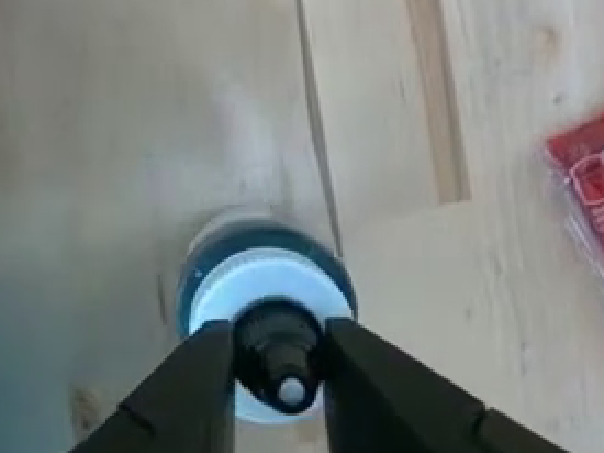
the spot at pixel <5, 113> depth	19 cm
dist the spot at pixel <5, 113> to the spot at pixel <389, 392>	16 cm
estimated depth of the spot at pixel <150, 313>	21 cm
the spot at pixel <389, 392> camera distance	8 cm
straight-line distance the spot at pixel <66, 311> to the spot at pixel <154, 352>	3 cm
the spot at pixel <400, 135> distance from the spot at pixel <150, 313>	9 cm
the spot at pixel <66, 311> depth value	20 cm
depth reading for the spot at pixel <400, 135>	22 cm
